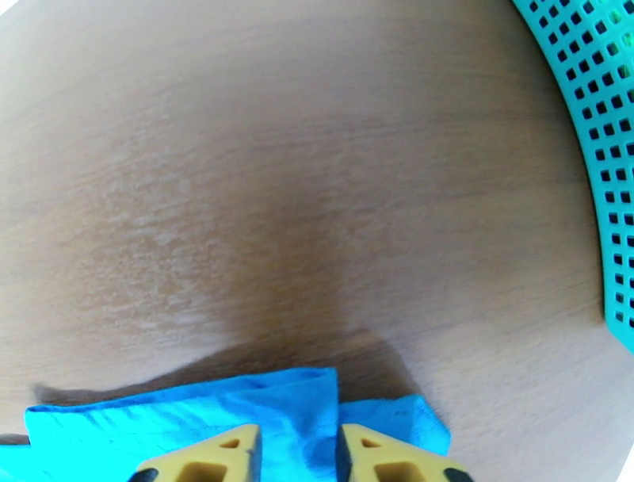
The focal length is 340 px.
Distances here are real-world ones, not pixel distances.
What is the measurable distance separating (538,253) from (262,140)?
0.437 ft

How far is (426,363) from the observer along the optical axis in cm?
12.9

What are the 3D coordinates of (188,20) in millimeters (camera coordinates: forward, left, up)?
(109, 54, 108)

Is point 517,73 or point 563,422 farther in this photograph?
point 563,422

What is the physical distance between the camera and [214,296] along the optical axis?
0.397 ft

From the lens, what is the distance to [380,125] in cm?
12.0

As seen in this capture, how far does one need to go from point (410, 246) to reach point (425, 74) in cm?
7.6

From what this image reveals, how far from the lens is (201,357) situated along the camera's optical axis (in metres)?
0.122

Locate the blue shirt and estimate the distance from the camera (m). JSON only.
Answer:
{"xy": [238, 412], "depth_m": 0.112}

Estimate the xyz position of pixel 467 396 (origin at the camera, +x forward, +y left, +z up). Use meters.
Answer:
(0.133, -0.074, -0.062)

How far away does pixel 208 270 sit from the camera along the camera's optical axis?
120 mm

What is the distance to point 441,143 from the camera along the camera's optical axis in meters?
0.122

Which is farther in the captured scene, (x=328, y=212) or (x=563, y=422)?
(x=563, y=422)

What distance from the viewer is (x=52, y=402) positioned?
4.69 inches

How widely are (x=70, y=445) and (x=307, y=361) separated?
0.135 metres

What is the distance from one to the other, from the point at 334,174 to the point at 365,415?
91 millimetres

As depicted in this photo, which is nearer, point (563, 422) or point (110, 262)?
point (110, 262)

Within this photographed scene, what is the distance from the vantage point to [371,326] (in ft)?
0.413
